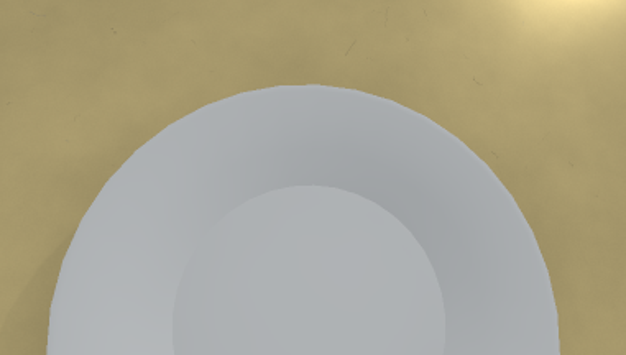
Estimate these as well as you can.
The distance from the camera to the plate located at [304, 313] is 27.4 cm.
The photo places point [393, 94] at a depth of 31.6 cm.
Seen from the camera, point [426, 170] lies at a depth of 29.0 cm.
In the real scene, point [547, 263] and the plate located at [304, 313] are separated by 11.5 cm, point to point.
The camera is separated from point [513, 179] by 30.7 cm.
